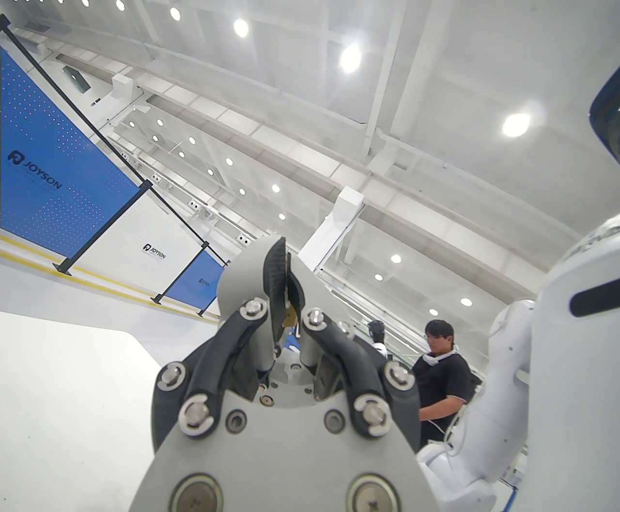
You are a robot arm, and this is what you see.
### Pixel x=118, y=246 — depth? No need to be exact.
Around 92 in

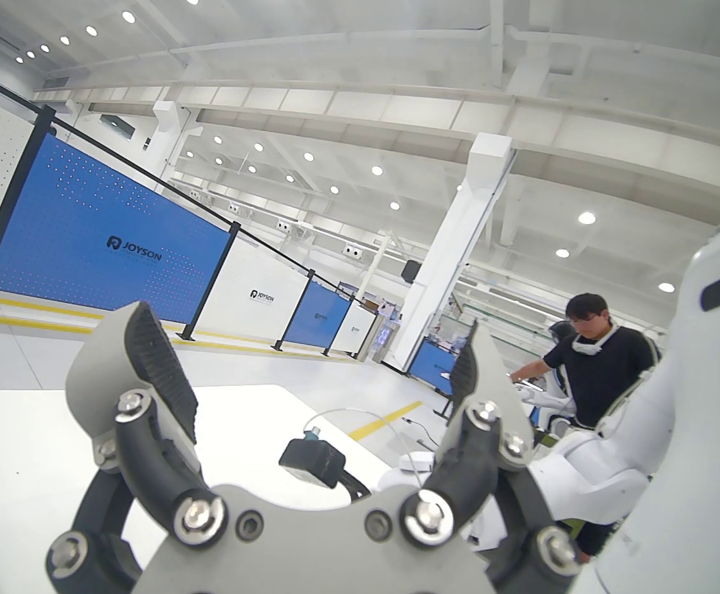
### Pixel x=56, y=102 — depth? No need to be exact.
Around 245 in

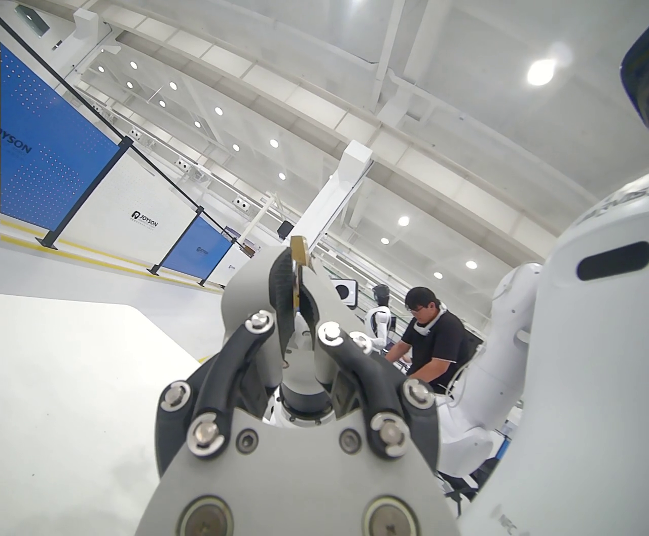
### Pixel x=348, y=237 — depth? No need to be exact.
Around 249 in

